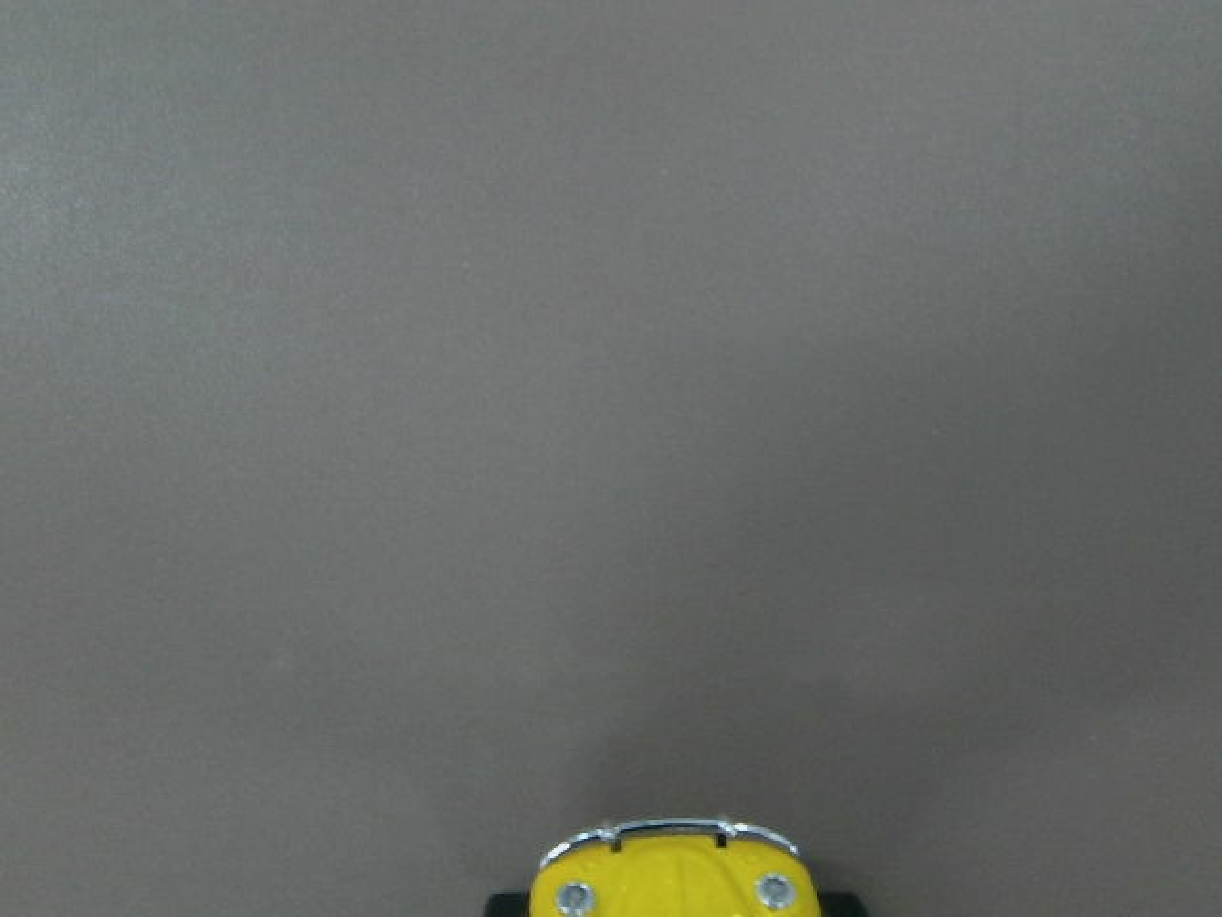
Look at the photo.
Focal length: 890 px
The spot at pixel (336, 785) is 0.000 m above the tabletop.
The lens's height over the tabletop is 0.183 m.
